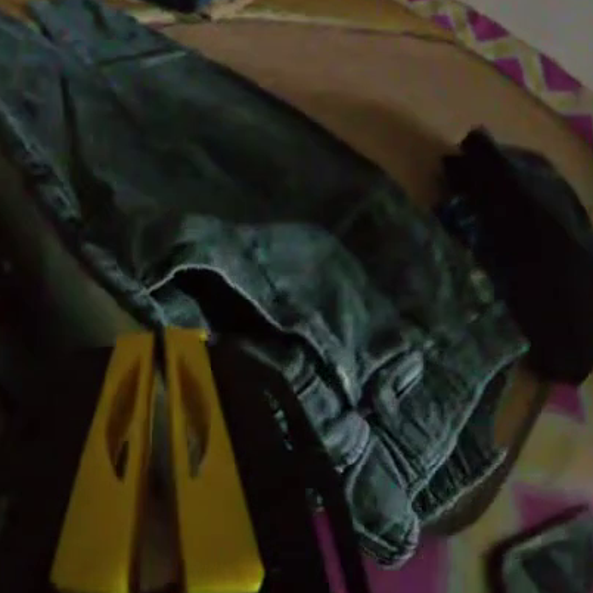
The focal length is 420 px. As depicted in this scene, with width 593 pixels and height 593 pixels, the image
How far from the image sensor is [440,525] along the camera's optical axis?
0.371 meters

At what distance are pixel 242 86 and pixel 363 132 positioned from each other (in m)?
0.248

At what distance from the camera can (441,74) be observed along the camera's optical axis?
137.1 centimetres

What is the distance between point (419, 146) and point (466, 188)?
0.655ft

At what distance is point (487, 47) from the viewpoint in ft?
7.015

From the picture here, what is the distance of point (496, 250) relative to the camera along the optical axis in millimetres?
645

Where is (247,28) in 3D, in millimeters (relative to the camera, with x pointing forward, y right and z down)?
(1026, -89, -727)

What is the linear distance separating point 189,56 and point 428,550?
90.7 cm

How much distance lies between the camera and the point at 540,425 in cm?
50.8

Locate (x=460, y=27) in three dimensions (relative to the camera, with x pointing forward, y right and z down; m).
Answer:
(2.181, 1.061, -1.547)

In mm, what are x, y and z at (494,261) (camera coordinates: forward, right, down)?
(633, 309, -55)

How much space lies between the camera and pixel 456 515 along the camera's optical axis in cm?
38.4

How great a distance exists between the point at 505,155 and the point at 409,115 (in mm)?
332

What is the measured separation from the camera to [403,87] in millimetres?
1092

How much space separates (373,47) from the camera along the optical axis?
1.278 metres

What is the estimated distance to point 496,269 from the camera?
0.625 metres
